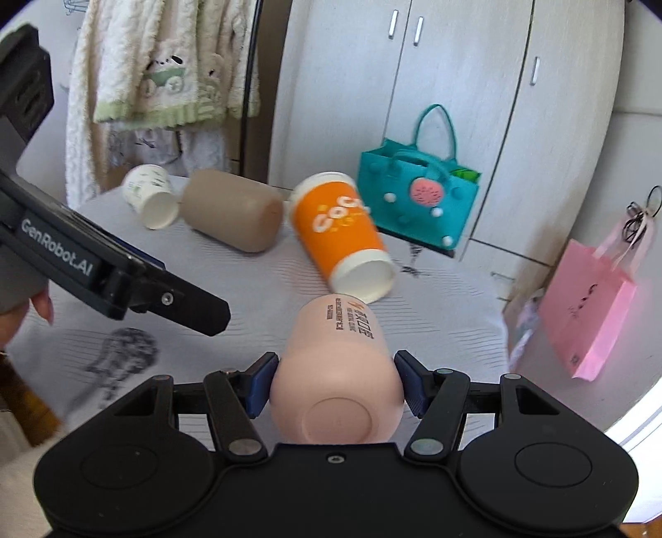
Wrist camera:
If the arms must not cross, with one working from the image's left and the other from its right, which object goes to the right arm, the white printed paper cup at (145, 186) or the orange cup at (332, 223)?
[1] the orange cup
[2] the white printed paper cup
Answer:
1
If the gripper traveled in a straight line from the camera to each object, which trip would be shorter, the white printed paper cup at (145, 186) or the pink cup at (336, 387)?
[1] the pink cup
[2] the white printed paper cup
Answer:
1
Trimming the picture from its right side, which would disappear sooner: the white printed paper cup at (145, 186) or the pink cup at (336, 387)?
[1] the white printed paper cup
[2] the pink cup
Answer:
2
Would the pink cup at (336, 387) need a longer hook than the white printed paper cup at (145, 186) to pull it in to the camera?
[1] yes
[2] no
Answer:
2
In pixel coordinates where y counts downward from the top row, which of the pink cup at (336, 387) or the orange cup at (332, 223) has the smaller y value?
[1] the pink cup
[2] the orange cup
Answer:
2
